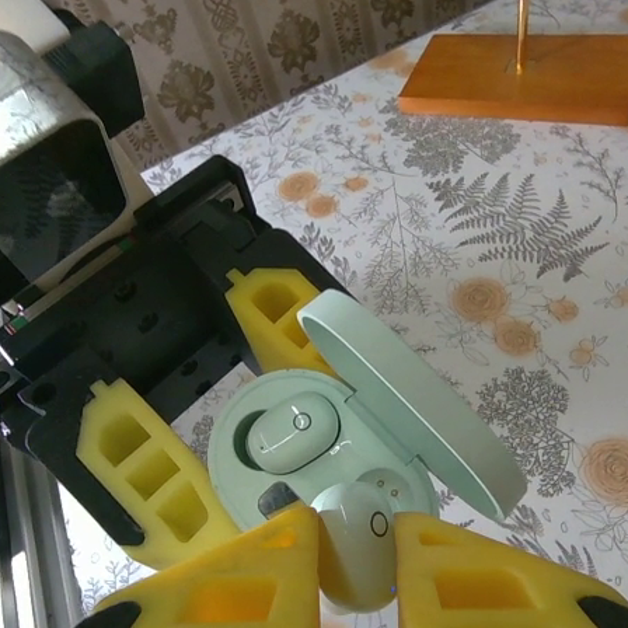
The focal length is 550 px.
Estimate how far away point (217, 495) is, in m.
0.13
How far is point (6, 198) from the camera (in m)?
0.09
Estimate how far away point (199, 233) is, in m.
0.15
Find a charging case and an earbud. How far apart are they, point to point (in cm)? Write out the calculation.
Charging case: at (376, 407), depth: about 12.9 cm
Earbud: at (295, 432), depth: about 12.5 cm
Difference in the image plane: about 1.9 cm
Depth difference = 12.9 - 12.5 = 0.4 cm
Distance = sqrt(difference in the image plane^2 + depth difference^2) = sqrt(1.9^2 + 0.4^2) = 1.9 cm
